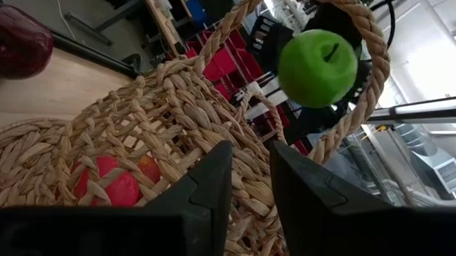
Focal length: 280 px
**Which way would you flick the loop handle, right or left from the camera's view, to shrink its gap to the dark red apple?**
left

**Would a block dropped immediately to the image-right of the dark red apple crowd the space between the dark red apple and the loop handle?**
yes

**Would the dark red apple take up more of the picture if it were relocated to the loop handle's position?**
yes

